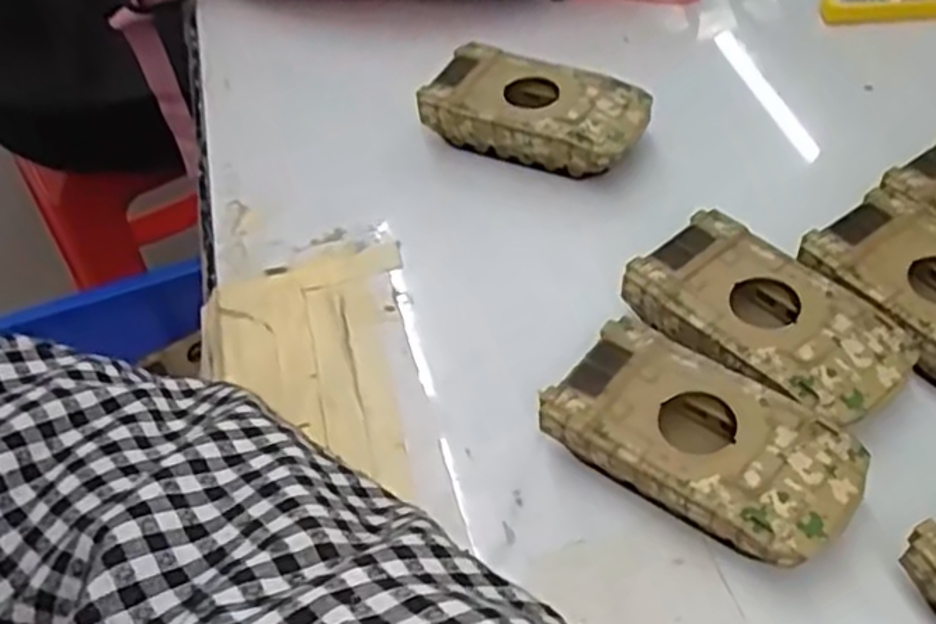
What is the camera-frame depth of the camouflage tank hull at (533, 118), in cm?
38.2
